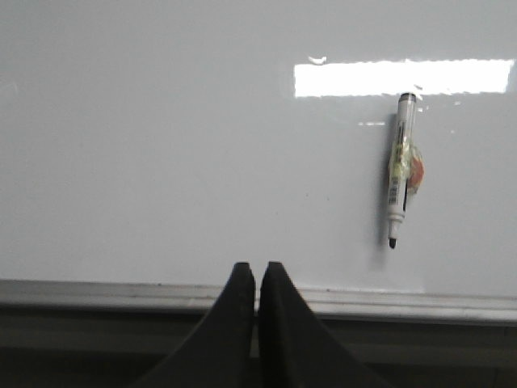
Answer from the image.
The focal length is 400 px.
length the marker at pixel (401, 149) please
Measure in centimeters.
13.7 centimeters end to end.
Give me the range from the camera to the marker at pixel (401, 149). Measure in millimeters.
The depth is 332 millimeters.
